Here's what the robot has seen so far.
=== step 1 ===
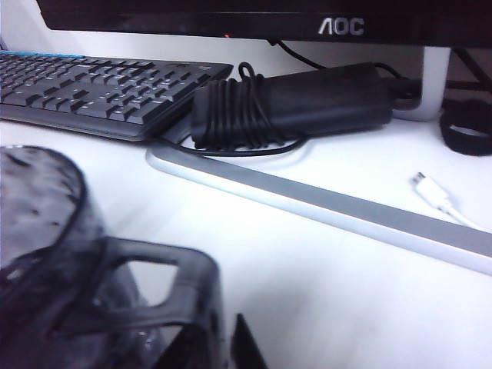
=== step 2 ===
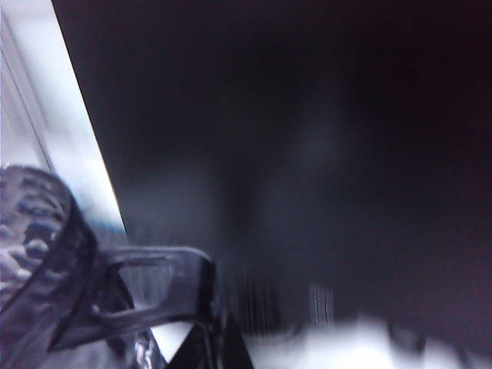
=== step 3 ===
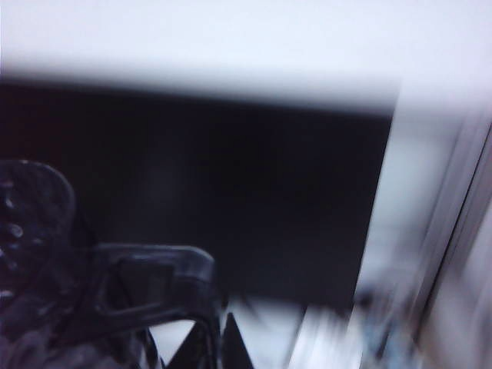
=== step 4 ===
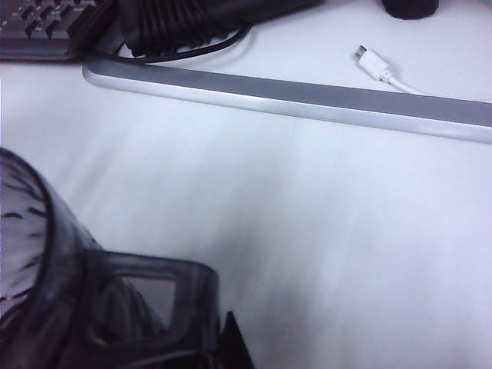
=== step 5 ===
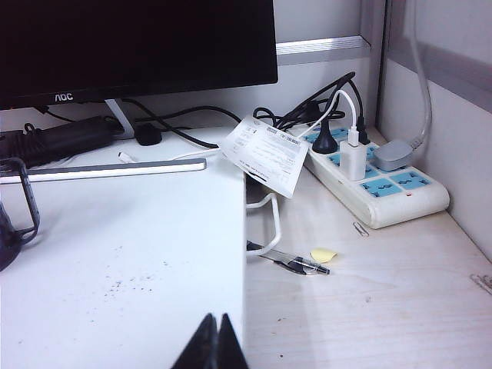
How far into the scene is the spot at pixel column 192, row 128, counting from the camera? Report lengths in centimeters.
Depth: 61.8 centimetres.
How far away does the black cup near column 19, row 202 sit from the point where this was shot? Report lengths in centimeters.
I'd estimate 41.1 centimetres.
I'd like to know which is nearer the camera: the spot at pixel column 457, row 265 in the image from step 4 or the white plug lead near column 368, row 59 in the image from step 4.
the spot at pixel column 457, row 265 in the image from step 4
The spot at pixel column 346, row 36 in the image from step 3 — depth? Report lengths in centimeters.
Estimated at 42.2 centimetres.
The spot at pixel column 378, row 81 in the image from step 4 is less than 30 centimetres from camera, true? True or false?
True.
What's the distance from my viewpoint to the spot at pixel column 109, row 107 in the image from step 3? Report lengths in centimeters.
39.2 centimetres, roughly.
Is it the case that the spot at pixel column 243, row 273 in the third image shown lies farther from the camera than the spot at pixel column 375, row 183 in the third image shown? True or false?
True.
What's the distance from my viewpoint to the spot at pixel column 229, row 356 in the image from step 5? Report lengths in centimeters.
The spot at pixel column 229, row 356 in the image from step 5 sits about 7.8 centimetres away.
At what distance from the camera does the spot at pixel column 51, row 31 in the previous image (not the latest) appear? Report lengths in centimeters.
Approximately 25.4 centimetres.
